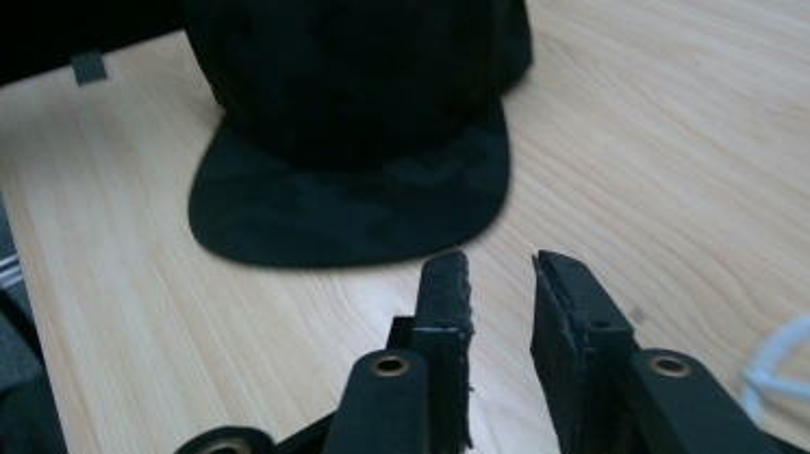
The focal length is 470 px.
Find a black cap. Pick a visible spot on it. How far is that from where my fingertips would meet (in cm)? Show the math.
Where the fingertips would meet: pixel (496, 287), depth ≈ 11.2 cm
Black cap: pixel (357, 168), depth ≈ 26.8 cm
Ahead = object depth − fingertip depth = 26.8 − 11.2 = 15.6 cm
Right of the fingertips ≈ -6.7 cm
Down from the fingertips ≈ -5.9 cm
Distance = √(ahead² + right² + down²) = √(15.6² + (-6.7)² + (-5.9)²) = 18.0 cm
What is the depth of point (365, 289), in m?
0.217
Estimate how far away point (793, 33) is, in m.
0.357
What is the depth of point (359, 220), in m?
0.242
